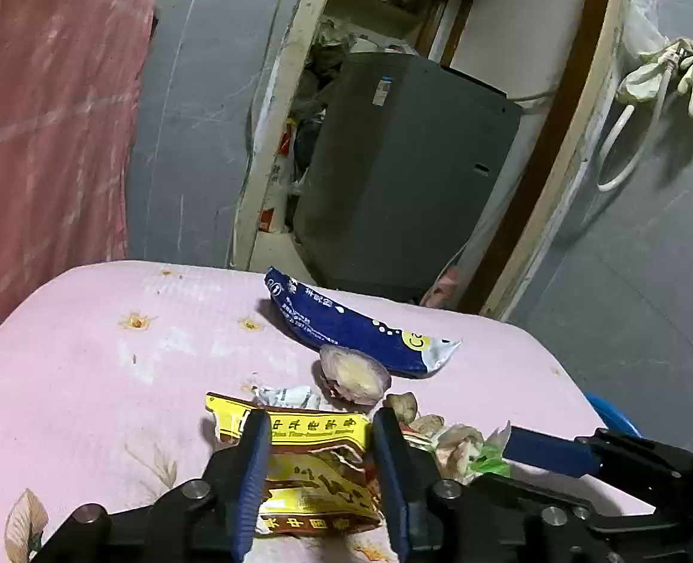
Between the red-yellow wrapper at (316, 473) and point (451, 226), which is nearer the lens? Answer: the red-yellow wrapper at (316, 473)
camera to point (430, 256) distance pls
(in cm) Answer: about 128.7 cm
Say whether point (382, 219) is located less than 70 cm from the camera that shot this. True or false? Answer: false
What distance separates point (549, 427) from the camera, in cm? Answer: about 22.4 cm
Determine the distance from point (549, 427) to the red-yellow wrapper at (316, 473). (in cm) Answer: about 19.7 cm
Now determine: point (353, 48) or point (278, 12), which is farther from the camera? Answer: point (353, 48)
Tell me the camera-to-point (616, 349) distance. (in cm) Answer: about 72.4 cm
